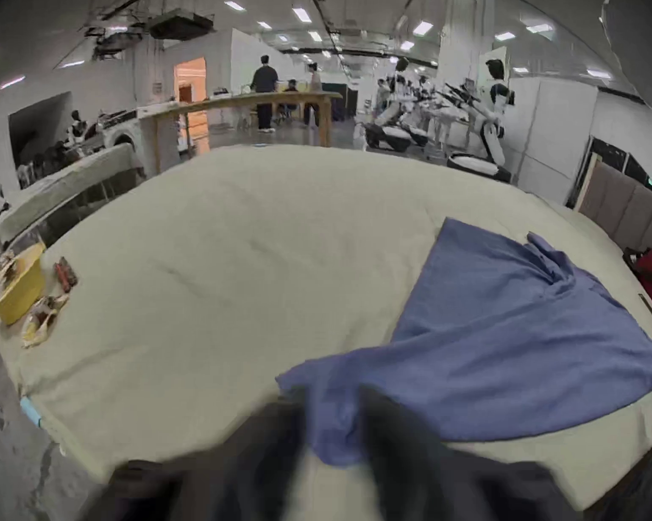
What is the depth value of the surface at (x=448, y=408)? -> approx. 0.4 feet
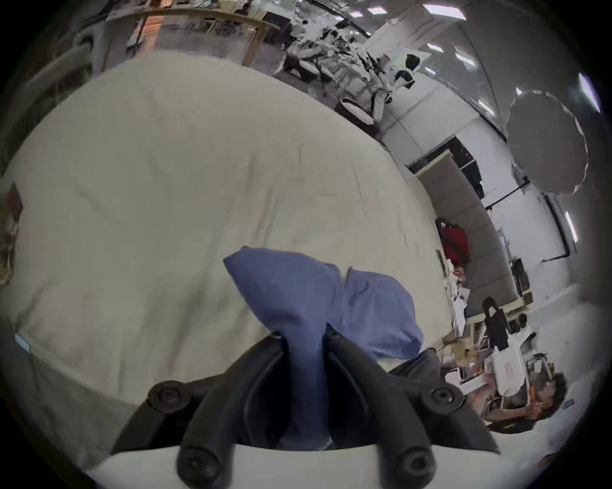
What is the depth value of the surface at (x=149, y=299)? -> approx. 0.5 feet
